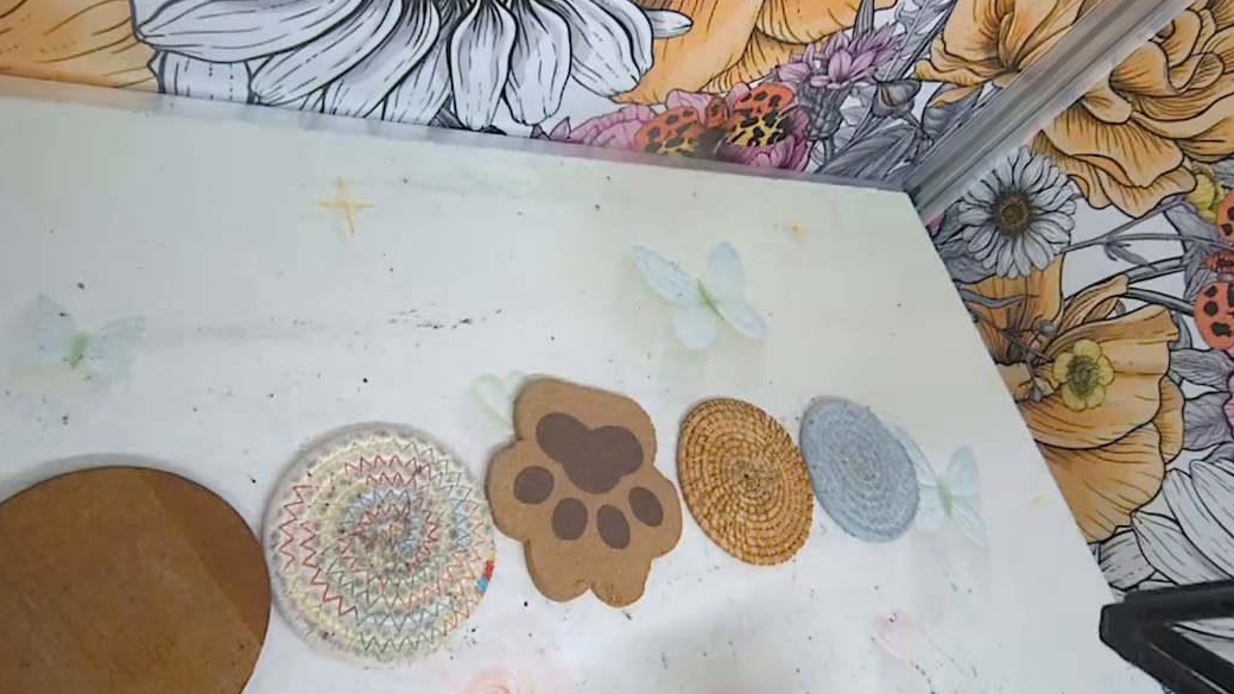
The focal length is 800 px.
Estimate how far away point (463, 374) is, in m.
0.45
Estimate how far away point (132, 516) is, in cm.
32.0
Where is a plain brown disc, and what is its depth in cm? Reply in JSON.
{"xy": [94, 605], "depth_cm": 30.0}
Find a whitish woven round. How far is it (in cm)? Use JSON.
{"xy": [379, 531], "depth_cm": 37.4}
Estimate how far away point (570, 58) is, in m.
0.54
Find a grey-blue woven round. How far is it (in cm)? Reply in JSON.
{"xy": [862, 472], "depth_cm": 58.8}
